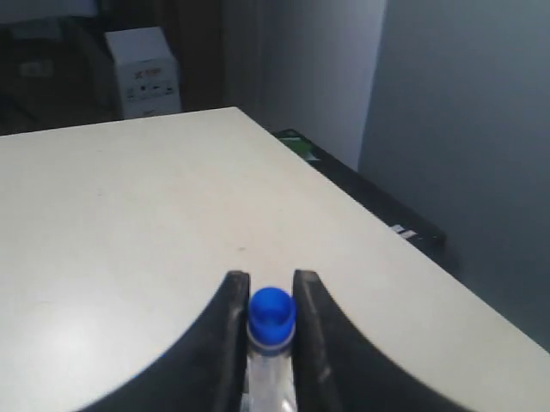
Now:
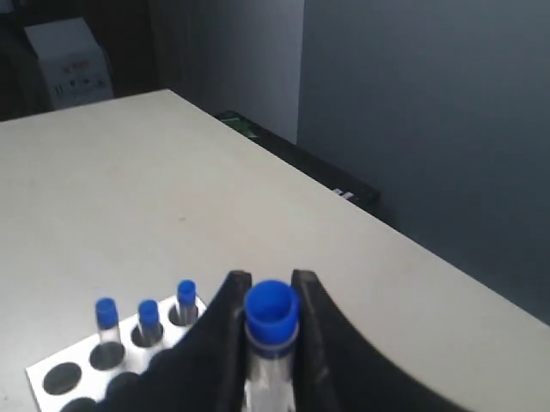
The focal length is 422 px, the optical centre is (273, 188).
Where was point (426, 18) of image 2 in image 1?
[521, 58]
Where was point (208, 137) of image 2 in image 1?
[271, 162]
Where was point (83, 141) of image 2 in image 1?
[149, 153]
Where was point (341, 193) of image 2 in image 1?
[402, 230]
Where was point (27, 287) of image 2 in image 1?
[80, 307]
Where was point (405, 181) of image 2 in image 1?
[475, 228]
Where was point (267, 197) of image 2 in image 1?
[329, 236]
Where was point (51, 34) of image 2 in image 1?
[130, 40]
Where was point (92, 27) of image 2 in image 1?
[167, 36]
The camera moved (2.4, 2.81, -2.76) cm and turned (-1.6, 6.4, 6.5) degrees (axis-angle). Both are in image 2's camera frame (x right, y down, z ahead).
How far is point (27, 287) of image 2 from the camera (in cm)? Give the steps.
In image 1: (80, 307)
Lens distortion: small
With the camera's turn undone = (80, 307) rotated by (1.6, -6.4, -6.5) degrees = (37, 326)
Shift in y = 326 - 287 = 39 px
Pixels from centre = 326 - 188 = 138 px
Depth = (focal length × move down - pixels from centre × move ahead) / shift = (422 × 2.81 - 138 × (-2.76)) / 39 = (1185.82 - (-380.88)) / 39 = 1566.7 / 39 = 40.2 cm
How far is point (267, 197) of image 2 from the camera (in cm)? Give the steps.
In image 1: (329, 236)
Lens distortion: small
With the camera's turn undone = (329, 236) rotated by (1.6, -6.4, -6.5) degrees = (286, 220)
Shift in y = 220 - 197 = 23 px
Pixels from centre = 220 - 188 = 32 px
Depth = (focal length × move down - pixels from centre × move ahead) / shift = (422 × 2.81 - 32 × (-2.76)) / 23 = (1185.82 - (-88.32)) / 23 = 1274.14 / 23 = 55.4 cm
